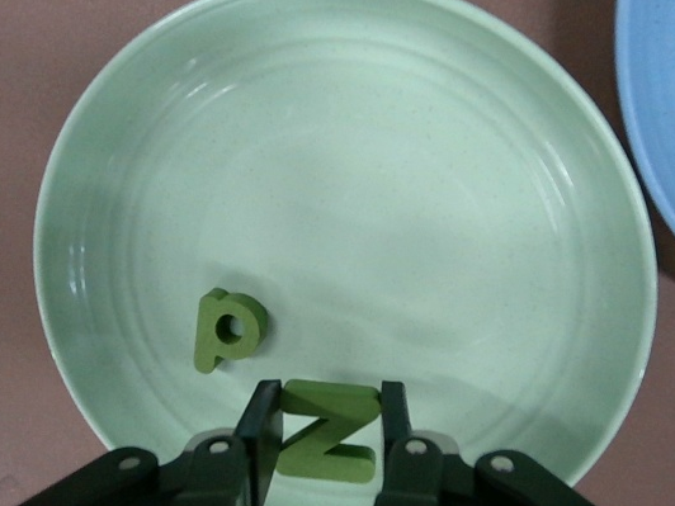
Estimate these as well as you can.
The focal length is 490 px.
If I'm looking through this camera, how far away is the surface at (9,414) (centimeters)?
22.6 centimetres
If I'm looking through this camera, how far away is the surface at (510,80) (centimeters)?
13.5 centimetres
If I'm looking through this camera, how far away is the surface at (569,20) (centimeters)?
14.5 centimetres
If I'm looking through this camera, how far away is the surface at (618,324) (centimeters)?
14.7 centimetres
